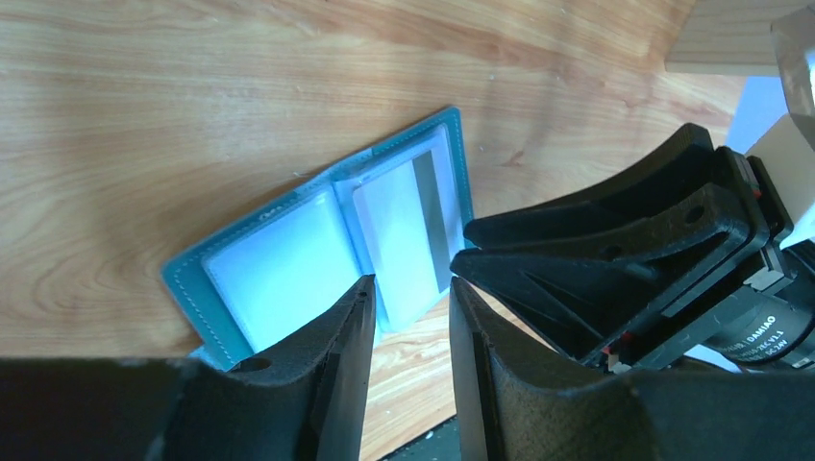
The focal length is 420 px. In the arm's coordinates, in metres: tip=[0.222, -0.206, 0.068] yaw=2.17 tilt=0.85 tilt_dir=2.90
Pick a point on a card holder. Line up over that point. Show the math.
Card holder: pixel (372, 220)
Where the gripper would land: (331, 238)
Gap right in the image ≈ 0.017 m
Gap up in the image ≈ 0.008 m
Image right, in the arm's axes = (cos(yaw), sin(yaw)) = (cos(2.17), sin(2.17)) = (-0.564, 0.826)
Image up, in the arm's axes = (-sin(yaw), cos(yaw)) = (-0.826, -0.564)
Move = gap right × image right + gap up × image up = 0.017 × (-0.564, 0.826) + 0.008 × (-0.826, -0.564) = (-0.016, 0.010) m
New position = tip + move = (0.222, -0.206) + (-0.016, 0.010) = (0.206, -0.196) m
Distance to move = √((-0.016)² + 0.010²) = 0.019 m
Already lined up (within 0.02 m)? 0.019 < 0.02, so yes
